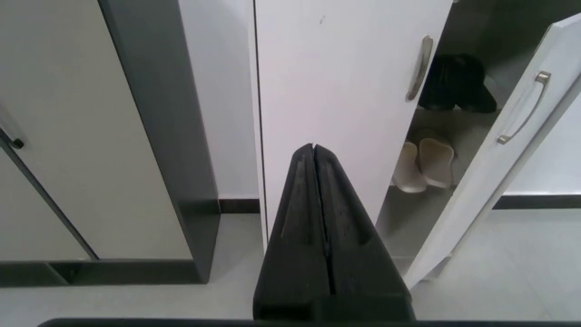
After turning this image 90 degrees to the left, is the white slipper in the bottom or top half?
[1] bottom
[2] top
2
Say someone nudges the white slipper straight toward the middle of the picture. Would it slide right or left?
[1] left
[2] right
1
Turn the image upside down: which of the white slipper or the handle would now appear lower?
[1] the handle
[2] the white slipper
1
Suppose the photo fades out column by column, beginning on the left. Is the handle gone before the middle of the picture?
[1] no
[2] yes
1
